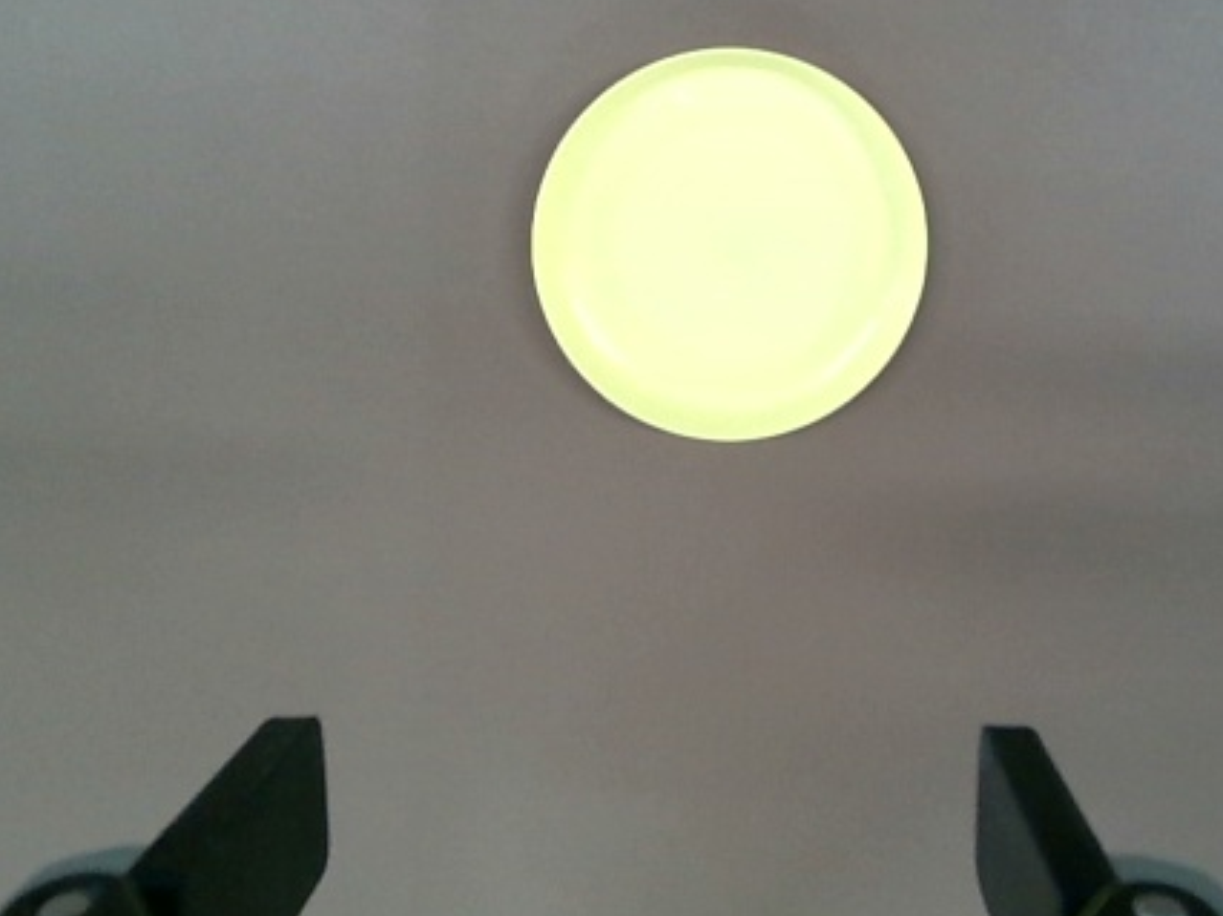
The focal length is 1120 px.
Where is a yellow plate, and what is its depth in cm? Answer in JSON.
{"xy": [733, 216], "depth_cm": 53.1}
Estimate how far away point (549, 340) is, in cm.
54.5
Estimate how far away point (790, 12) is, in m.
0.515
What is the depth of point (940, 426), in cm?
55.9
